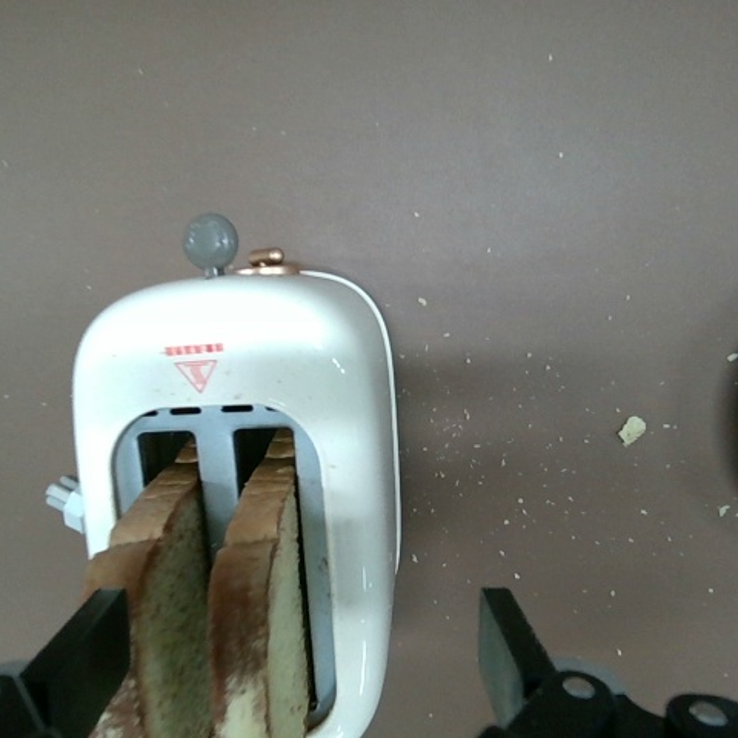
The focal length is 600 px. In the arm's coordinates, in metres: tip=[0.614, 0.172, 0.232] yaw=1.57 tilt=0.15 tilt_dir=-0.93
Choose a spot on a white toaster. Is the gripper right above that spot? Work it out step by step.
White toaster: pixel (249, 463)
Going straight down, the gripper lands at: (341, 494)
Gap right in the picture: about -0.042 m
Gap up in the picture: about 0.006 m
Picture right, in the arm's axes = (cos(yaw), sin(yaw)) = (cos(1.57), sin(1.57)) = (0.001, 1.000)
Picture up, in the arm's axes = (-sin(yaw), cos(yaw)) = (-1.000, 0.001)
Move = gap right * picture right + gap up * picture up = -0.042 * (0.001, 1.000) + 0.006 * (-1.000, 0.001) = (-0.006, -0.042) m
New position = tip + move = (0.614, 0.172) + (-0.006, -0.042) = (0.608, 0.130) m
Distance to move = sqrt((-0.006)^2 + (-0.042)^2) = 0.042 m
Lined up (within 0.02 m)? 0.042 >= 0.02, so no
